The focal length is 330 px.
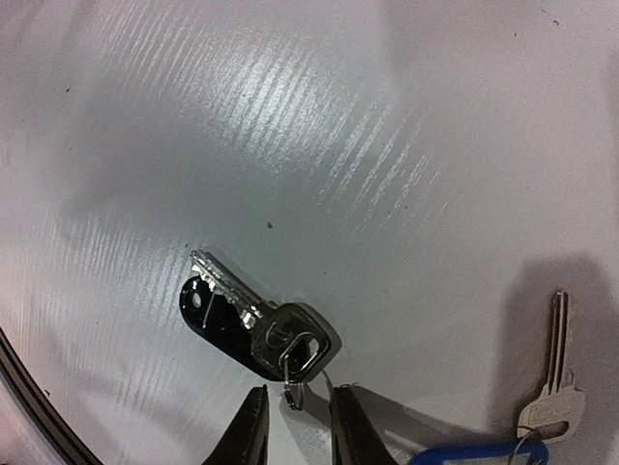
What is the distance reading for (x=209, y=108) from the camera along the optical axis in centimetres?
10.2

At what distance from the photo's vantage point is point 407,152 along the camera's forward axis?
0.273 feet

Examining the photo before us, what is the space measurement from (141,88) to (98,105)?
0.096 ft

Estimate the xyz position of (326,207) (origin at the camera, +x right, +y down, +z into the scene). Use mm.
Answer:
(7, -7, 92)

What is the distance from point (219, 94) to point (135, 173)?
0.148 feet

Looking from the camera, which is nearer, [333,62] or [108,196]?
[333,62]

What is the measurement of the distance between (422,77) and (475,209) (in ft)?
0.127

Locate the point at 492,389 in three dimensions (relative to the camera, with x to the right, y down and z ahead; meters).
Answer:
(0.056, 0.046, 0.079)

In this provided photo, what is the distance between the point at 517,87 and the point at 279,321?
9.6cm

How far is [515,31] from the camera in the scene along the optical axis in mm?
69

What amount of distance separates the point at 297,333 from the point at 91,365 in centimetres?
12.0

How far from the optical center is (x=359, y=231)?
89 mm

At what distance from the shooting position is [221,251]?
0.341ft

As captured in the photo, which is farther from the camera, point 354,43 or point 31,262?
point 31,262

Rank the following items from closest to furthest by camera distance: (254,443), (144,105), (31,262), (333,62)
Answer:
(254,443) < (333,62) < (144,105) < (31,262)

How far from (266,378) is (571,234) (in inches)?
4.00

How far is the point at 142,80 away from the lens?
0.366 ft

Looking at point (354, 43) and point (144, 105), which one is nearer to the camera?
point (354, 43)

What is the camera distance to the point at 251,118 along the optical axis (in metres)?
0.097

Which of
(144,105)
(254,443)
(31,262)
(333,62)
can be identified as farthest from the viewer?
(31,262)

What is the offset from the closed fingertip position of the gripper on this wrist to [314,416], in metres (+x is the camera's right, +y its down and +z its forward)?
(0.004, 0.008, 0.004)

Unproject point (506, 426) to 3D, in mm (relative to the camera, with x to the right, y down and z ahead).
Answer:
(64, 60, 77)

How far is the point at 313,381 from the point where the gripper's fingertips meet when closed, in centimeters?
0.8

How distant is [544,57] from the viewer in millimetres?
67

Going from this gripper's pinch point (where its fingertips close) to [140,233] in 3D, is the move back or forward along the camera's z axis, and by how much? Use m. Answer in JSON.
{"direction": "forward", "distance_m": 0.022}

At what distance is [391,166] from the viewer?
8.5cm

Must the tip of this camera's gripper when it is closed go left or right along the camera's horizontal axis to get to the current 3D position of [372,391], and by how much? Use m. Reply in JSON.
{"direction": "right", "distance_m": 0.021}
